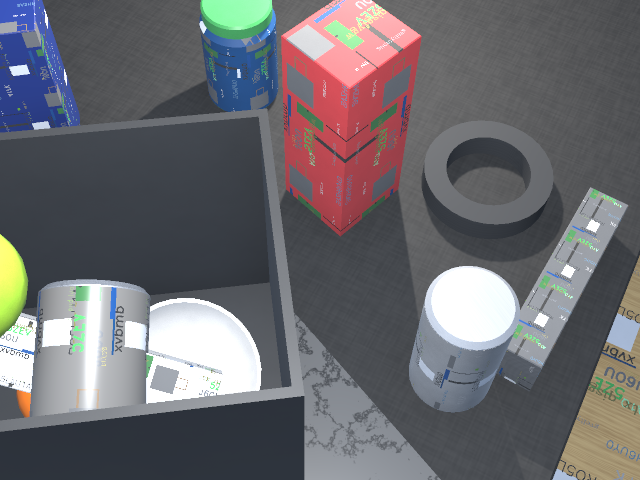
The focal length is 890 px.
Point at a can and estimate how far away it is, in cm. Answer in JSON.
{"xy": [89, 346], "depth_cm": 55.8}
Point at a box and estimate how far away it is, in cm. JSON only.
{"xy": [560, 287], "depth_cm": 70.8}
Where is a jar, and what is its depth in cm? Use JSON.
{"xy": [240, 53], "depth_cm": 78.2}
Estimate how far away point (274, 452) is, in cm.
54.0
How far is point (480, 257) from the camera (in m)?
0.776
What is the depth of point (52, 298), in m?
0.571
